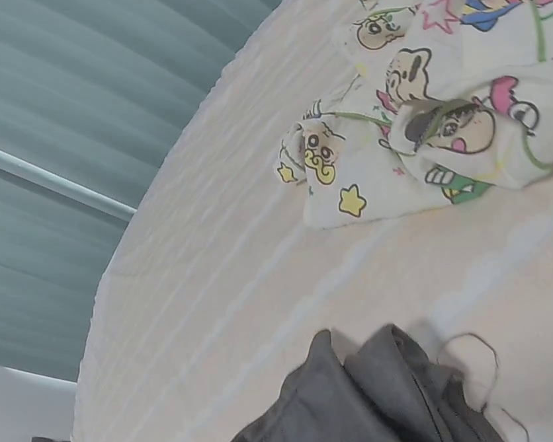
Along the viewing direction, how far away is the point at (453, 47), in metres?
0.159 metres
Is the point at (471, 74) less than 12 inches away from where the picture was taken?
Yes
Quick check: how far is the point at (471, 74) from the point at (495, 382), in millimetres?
144 millimetres
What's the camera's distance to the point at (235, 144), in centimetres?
58.9 centimetres
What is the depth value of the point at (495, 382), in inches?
4.7 inches
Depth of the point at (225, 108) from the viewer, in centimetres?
80.4 centimetres
